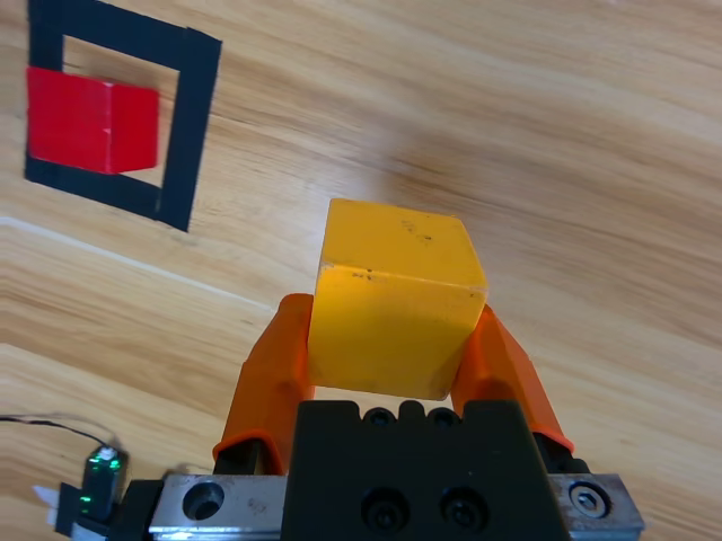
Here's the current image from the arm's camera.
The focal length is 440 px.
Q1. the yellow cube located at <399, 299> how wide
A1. 41 mm

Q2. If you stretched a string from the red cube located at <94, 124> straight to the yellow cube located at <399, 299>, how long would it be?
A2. 176 mm

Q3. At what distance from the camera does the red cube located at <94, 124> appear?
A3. 198 mm

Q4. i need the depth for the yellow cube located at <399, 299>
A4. 108 mm

